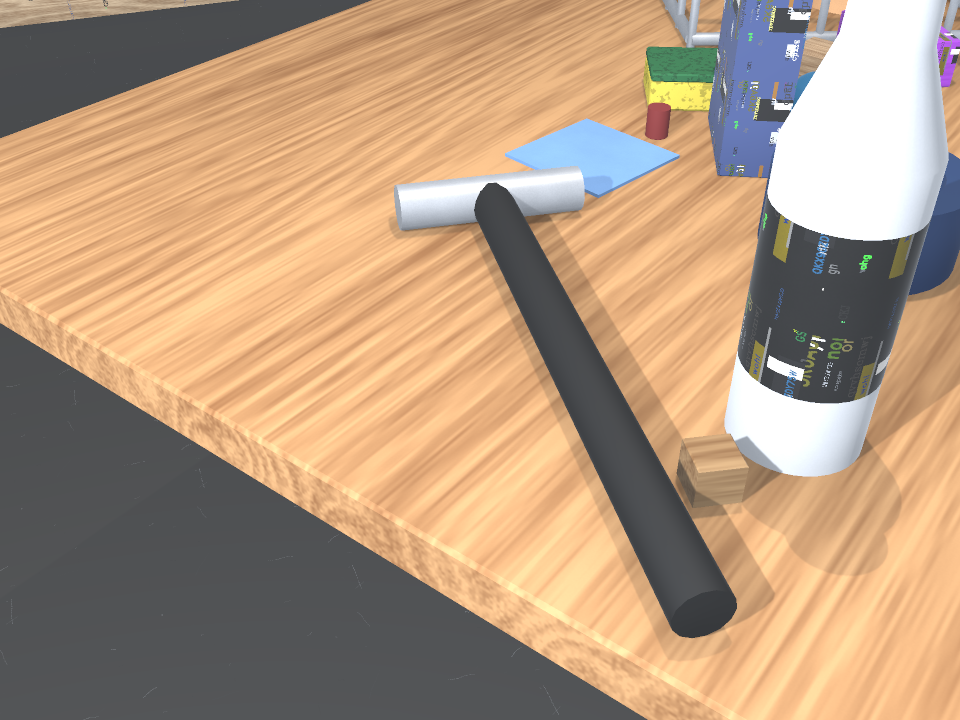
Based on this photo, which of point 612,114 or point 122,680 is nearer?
point 612,114

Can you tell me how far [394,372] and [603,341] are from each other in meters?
0.106

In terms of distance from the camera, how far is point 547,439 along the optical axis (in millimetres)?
451

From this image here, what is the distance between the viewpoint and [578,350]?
0.461 metres

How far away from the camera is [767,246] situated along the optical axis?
0.392 metres

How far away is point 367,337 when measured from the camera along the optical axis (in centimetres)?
51.3

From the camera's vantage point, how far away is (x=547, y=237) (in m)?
0.594

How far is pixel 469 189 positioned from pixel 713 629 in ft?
1.024

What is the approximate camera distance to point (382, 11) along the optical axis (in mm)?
918

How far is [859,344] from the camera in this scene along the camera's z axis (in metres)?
0.391

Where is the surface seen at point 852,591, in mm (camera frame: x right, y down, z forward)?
(140, 87, 382)

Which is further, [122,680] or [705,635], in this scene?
[122,680]

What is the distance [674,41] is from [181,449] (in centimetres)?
99.4

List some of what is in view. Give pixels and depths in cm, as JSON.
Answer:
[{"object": "block", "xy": [712, 470], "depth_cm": 40.5}, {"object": "tile", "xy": [595, 155], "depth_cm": 67.6}]

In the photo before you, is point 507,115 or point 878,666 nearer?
point 878,666

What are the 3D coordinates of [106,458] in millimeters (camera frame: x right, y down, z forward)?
(-555, 146, 1513)

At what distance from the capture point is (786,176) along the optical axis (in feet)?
1.216

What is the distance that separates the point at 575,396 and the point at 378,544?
106 millimetres
